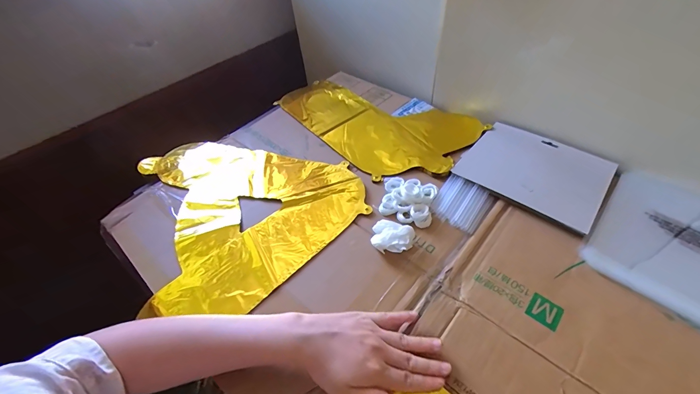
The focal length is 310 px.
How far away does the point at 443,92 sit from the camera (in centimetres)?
63.6

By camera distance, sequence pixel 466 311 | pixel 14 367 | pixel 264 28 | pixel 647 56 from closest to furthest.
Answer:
pixel 14 367 → pixel 466 311 → pixel 647 56 → pixel 264 28

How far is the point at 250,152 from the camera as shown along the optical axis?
576mm

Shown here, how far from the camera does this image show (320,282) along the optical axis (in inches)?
15.87

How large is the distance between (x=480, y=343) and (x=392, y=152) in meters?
0.33

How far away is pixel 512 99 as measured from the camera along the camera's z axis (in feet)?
2.03

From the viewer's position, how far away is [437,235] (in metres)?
0.44

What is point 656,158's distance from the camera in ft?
1.88

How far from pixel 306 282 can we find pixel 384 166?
23.4 cm

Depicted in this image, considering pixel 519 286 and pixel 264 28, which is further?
pixel 264 28

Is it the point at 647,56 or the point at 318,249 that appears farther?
the point at 647,56

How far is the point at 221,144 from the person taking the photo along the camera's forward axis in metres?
0.61

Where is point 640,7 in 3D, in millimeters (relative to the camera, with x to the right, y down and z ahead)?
(460, -300, 498)

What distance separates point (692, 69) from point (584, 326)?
1.609 feet

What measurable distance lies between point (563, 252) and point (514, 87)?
347 mm

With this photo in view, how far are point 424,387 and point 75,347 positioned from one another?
1.061 feet

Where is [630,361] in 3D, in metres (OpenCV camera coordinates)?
(0.287, 0.169, 0.323)

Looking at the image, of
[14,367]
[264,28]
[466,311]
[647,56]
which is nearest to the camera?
[14,367]

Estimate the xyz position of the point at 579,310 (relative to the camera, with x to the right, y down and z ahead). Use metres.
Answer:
(0.263, 0.130, 0.360)

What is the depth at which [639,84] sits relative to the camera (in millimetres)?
556

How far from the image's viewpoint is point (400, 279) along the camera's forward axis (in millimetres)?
399

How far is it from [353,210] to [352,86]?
0.37 meters

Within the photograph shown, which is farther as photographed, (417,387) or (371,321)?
(371,321)
